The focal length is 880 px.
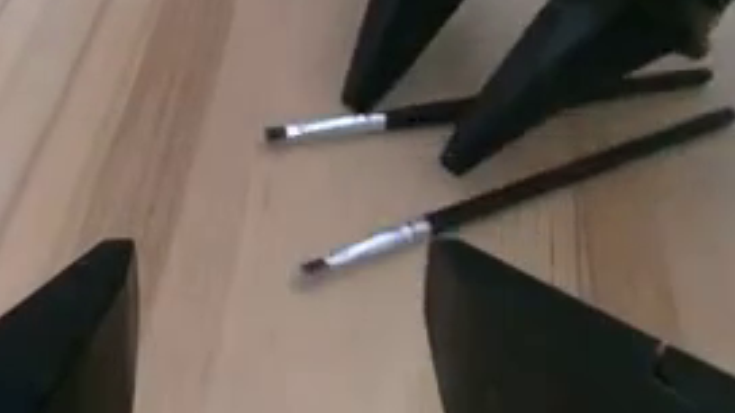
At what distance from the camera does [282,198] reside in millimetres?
253

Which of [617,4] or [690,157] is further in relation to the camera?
[690,157]

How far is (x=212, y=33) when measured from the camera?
0.988ft

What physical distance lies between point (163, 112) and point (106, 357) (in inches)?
7.87

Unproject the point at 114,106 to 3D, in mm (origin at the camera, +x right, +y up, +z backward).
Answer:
(-82, 32, -275)

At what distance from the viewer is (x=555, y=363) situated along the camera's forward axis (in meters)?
0.08

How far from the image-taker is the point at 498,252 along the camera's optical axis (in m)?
0.24

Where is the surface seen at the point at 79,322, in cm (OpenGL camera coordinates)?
(-2.7, -1.1, -7.9)

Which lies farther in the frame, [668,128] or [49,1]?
[49,1]

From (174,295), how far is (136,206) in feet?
0.11

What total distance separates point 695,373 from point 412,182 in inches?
7.28

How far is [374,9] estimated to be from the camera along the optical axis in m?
0.27

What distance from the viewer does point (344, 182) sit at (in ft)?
0.85

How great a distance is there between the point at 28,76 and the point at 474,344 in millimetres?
233

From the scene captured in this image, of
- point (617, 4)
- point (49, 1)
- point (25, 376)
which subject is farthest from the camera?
point (49, 1)

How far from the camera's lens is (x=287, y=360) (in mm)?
219

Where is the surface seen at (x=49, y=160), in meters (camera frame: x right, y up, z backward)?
(-0.097, 0.014, -0.257)

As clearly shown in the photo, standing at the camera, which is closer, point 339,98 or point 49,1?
point 339,98

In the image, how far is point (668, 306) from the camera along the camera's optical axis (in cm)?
23.8

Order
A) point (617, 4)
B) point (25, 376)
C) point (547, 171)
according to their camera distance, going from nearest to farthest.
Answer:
point (25, 376) < point (617, 4) < point (547, 171)

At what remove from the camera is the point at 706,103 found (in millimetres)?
288

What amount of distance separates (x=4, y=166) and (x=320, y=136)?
0.10 meters

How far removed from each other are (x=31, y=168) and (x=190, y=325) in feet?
0.25
